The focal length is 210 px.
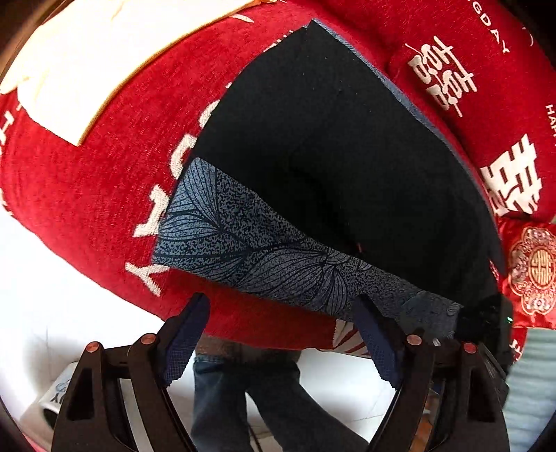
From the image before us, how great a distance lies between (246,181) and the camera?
0.150 meters

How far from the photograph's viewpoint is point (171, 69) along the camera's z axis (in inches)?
5.14

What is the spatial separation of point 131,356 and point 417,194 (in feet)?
0.889

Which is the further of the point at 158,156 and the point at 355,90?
the point at 355,90

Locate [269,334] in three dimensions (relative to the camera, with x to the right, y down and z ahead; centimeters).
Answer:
(-1.0, 9.5, 19.4)

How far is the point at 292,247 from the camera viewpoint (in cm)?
16.1

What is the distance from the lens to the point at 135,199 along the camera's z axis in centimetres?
13.6

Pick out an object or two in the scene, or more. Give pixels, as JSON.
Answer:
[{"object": "red cover", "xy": [87, 194]}, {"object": "cream cloth", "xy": [90, 65]}]

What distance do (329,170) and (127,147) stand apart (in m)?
0.167

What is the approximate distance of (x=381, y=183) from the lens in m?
0.184

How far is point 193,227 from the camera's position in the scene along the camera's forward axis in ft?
0.469

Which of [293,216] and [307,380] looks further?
[307,380]

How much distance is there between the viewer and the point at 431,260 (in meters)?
0.210

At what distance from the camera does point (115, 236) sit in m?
0.140

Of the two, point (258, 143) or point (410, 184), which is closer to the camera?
point (258, 143)

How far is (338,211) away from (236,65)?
17.1 cm

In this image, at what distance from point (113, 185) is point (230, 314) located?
14.8cm

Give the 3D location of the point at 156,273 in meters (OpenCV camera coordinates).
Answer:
(-0.101, 0.030, 0.153)
